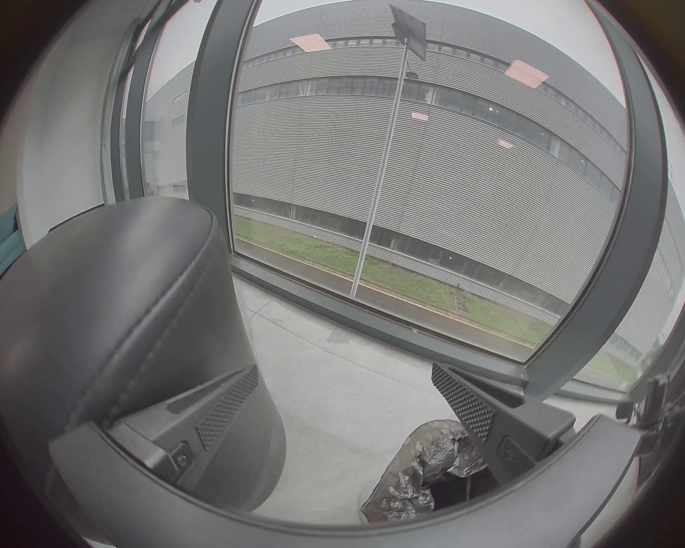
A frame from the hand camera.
what depth is point (265, 284) at
Use a full sentence.
Along the camera's viewing axis, point (265, 284) is 27.9 inches out.
What's the z-distance of point (480, 152) from the camera? Use a full sentence.
The z-distance from the camera to point (480, 152) is 13.2 inches.
what is distance of point (356, 377) to the camera
Use a full sentence.
In this image, the depth of point (356, 377) is roughly 19.2 inches.
Estimate the camera's range to point (404, 425). Use a full sentence.
From the viewpoint of this photo, point (404, 425) is 15.1 inches away.
